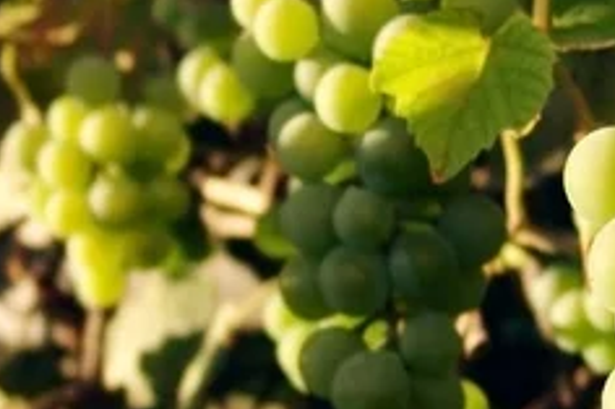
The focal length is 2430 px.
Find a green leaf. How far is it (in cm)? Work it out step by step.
Pixel: (465, 84)
Edge pixels: (392, 97), (553, 63)
Apparent size = sqrt((553 - 392)**2 + (97 - 63)**2) = 165 px
Real size ~ 3.5 cm
Distance = focal length * real size / apparent size = 2430 * 3.5 / 165 = 51.5 cm
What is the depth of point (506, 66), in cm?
50.7
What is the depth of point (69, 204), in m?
0.684
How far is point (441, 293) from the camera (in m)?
0.542
